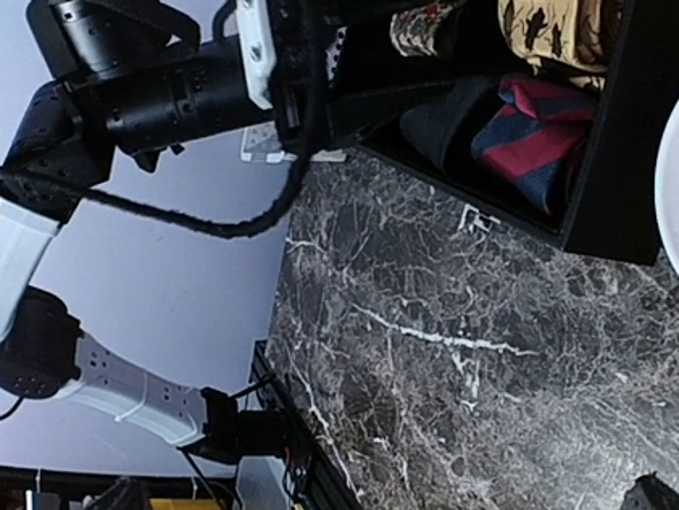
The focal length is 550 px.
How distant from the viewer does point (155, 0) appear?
266 mm

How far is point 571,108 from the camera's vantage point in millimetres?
234

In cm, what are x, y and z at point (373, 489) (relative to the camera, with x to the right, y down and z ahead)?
(3.0, 22.9, 50.7)

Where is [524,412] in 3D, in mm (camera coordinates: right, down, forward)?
(121, 105, 341)

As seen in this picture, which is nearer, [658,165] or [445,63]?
[658,165]

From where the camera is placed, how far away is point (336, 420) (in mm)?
602

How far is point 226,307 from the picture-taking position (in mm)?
874

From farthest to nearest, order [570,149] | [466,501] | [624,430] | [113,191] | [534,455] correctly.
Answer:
[113,191] → [466,501] → [534,455] → [624,430] → [570,149]

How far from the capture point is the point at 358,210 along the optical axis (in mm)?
610

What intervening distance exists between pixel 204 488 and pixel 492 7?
894mm

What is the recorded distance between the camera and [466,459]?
15.29 inches

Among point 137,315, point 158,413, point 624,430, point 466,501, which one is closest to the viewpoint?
point 624,430

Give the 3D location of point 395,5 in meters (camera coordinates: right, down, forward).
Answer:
(0.032, -0.147, 0.302)

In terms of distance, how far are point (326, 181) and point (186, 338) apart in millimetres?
348

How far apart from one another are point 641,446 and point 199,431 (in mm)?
507

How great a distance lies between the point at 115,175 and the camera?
752 millimetres

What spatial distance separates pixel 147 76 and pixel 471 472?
1.130 feet

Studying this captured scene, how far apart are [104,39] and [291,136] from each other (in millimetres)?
115

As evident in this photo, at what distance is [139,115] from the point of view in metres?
0.298

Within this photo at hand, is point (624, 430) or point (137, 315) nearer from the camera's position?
point (624, 430)

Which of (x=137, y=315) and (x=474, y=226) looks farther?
(x=137, y=315)

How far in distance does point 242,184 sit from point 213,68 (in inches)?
21.30

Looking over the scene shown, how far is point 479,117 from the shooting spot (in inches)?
12.22
